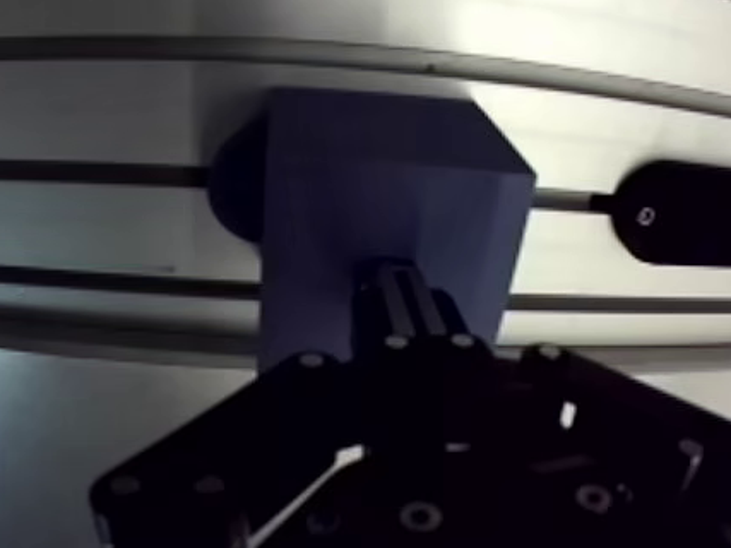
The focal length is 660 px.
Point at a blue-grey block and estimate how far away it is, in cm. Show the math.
Location: (399, 180)
Endpoints: (264, 227), (521, 237)
Size in the image = √((521 − 264)² + (237 − 227)²) = 257 px
Real size ≈ 7.3 cm
Distance = focal length × real size / size in the image = 660 × 7.3 / 257 = 18.7 cm
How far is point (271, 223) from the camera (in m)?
0.178
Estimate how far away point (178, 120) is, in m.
0.237
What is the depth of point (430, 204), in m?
0.175
